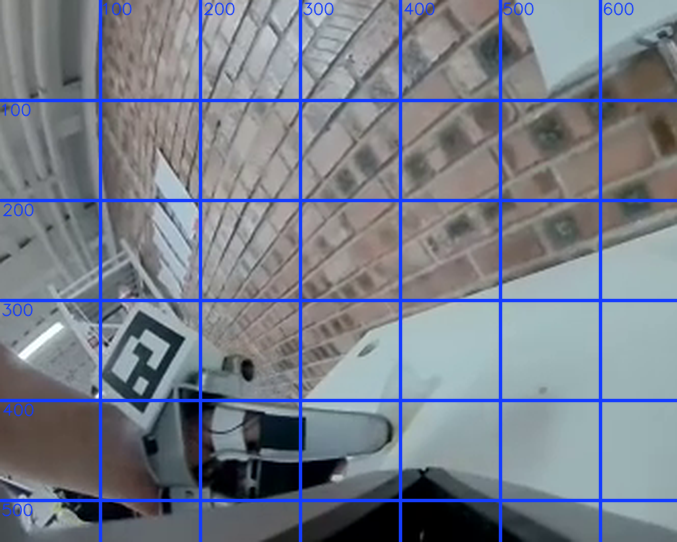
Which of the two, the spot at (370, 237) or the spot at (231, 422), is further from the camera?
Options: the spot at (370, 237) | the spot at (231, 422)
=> the spot at (370, 237)
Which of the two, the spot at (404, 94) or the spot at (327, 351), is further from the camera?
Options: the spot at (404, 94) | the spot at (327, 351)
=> the spot at (327, 351)
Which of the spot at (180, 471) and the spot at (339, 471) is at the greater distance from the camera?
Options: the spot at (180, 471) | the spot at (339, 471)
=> the spot at (339, 471)
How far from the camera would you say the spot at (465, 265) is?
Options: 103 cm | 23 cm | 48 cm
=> 48 cm
